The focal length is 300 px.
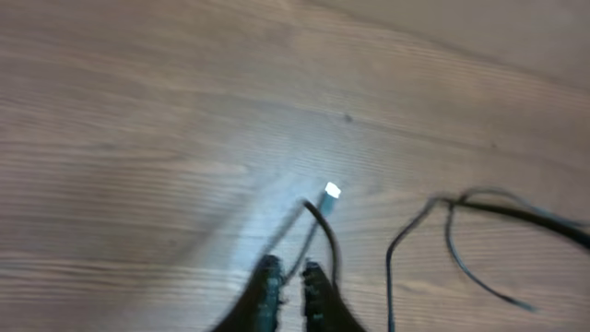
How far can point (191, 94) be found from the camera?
36.6 centimetres

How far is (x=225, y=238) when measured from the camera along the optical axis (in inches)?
13.72

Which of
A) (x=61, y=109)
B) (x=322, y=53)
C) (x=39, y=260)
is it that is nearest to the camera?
(x=39, y=260)

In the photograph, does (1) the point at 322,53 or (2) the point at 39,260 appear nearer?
(2) the point at 39,260

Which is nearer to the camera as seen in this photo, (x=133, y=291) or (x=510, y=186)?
(x=133, y=291)

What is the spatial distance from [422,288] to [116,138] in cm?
43.2

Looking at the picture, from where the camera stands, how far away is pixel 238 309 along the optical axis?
6.3 centimetres

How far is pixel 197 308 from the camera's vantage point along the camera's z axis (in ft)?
1.077

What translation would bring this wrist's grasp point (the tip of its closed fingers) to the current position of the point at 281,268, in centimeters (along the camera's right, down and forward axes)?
(-1.6, 8.9, 26.4)

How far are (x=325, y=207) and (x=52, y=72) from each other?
35.1cm

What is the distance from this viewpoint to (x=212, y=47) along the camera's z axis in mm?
384

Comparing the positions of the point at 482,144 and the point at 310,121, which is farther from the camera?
the point at 482,144

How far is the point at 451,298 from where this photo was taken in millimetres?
420

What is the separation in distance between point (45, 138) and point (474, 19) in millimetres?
578

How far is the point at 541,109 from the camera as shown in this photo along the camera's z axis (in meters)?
0.540

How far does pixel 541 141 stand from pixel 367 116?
34.7 cm

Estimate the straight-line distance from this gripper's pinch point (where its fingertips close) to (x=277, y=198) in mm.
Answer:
280

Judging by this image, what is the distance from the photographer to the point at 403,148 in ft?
1.442

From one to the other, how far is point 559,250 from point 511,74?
0.312 metres

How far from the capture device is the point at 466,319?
0.421 m

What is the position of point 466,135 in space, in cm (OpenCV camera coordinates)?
(27.3, -5.0, 47.8)

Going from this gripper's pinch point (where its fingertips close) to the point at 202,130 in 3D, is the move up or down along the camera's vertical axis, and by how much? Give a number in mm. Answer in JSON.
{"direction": "up", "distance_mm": 77}

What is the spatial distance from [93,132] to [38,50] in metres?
0.108

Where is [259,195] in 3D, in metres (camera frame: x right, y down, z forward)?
(-0.045, 0.036, 0.368)

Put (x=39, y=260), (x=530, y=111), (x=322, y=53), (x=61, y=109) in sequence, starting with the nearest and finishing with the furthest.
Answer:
(x=39, y=260), (x=61, y=109), (x=322, y=53), (x=530, y=111)

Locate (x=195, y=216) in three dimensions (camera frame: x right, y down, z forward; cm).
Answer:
(-11.5, 5.7, 34.4)

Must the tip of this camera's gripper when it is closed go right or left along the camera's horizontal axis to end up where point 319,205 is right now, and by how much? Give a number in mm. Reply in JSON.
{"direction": "right", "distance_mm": 31}
